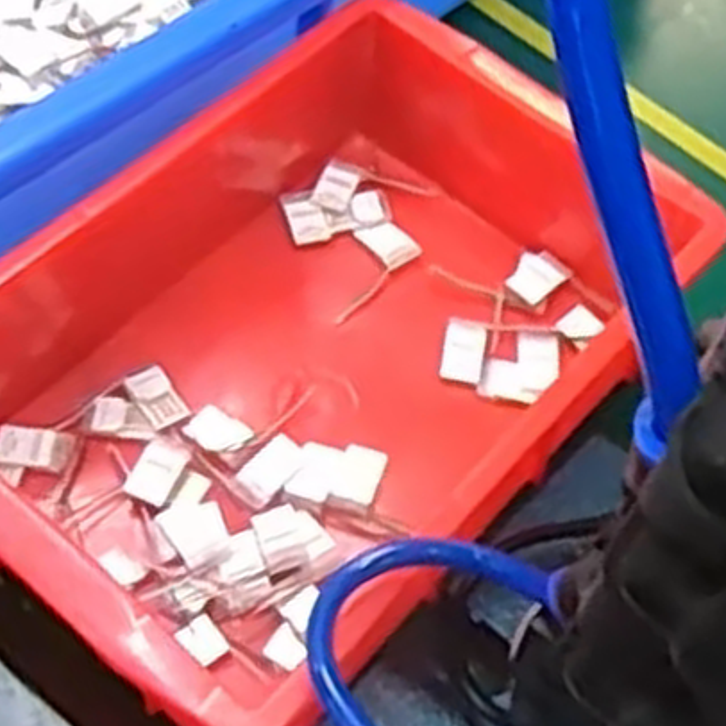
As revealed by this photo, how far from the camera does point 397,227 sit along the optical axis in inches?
16.23

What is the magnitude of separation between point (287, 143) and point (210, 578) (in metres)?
0.143

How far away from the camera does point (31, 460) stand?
362 mm

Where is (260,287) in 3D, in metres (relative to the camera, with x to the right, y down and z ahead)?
(-0.031, -0.023, 0.400)

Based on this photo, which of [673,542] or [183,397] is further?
[183,397]

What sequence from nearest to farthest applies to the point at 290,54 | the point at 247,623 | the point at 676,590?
the point at 676,590 → the point at 247,623 → the point at 290,54

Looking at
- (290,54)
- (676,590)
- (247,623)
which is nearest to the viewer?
(676,590)

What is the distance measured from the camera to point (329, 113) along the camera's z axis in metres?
0.418

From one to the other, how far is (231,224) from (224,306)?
0.096ft

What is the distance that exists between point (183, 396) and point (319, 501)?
5.1 cm

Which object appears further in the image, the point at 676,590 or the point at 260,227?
the point at 260,227

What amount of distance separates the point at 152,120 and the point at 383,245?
0.288ft

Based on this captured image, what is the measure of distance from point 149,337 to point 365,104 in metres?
0.104

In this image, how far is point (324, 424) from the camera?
376 millimetres

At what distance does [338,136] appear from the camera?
0.426 meters

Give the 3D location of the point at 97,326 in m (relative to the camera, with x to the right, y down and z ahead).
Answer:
(-0.077, -0.011, 0.383)

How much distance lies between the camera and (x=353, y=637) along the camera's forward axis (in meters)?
0.338

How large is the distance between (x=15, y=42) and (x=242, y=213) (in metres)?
0.099

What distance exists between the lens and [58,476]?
1.184 ft

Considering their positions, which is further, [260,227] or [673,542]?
[260,227]

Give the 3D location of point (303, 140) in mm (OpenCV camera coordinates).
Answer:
(-19, -71, 417)

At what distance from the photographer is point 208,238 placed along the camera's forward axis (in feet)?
1.327

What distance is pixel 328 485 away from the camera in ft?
1.197
